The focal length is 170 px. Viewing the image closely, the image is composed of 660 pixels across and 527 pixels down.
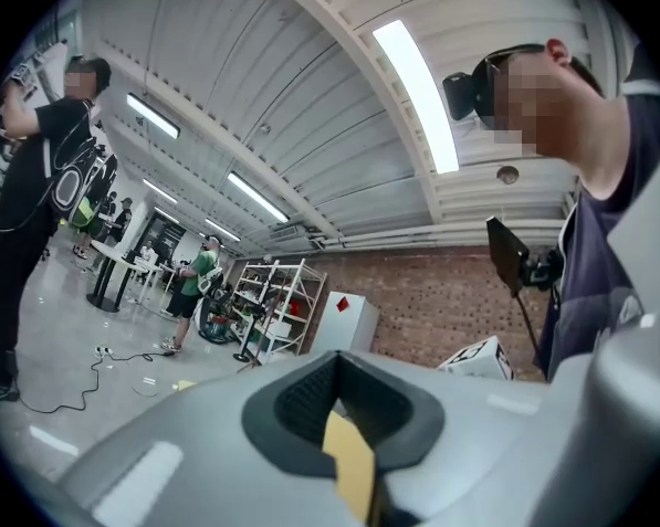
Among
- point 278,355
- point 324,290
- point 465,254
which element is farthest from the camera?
point 324,290

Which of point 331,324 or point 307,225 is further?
point 307,225

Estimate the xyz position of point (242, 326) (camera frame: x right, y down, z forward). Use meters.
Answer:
(-2.016, 1.445, 3.459)

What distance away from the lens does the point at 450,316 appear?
1.617 meters

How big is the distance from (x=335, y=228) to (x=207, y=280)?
7.957 feet

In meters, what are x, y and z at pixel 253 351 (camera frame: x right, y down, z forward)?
(-1.318, 1.518, 2.529)

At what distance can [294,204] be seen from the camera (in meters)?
2.695

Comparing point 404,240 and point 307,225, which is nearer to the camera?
point 404,240

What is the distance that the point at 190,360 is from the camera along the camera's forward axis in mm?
1555

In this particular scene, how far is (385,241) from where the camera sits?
244.7 cm

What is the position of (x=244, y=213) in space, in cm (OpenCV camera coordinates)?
(-216.5, -127.5, 392.0)

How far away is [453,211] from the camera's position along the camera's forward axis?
6.236 feet

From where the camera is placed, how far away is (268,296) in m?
3.028

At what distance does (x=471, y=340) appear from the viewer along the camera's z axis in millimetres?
1349

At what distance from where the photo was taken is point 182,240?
5.065 m

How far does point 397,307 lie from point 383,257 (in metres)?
0.871

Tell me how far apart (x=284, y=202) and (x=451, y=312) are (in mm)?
3195

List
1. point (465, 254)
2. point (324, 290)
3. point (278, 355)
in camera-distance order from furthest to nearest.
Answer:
1. point (324, 290)
2. point (278, 355)
3. point (465, 254)

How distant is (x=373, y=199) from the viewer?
2.306m

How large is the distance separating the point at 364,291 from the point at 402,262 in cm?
73.4

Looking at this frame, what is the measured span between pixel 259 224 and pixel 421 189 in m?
3.846

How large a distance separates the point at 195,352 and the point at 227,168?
3065 mm

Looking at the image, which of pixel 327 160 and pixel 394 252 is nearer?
pixel 327 160
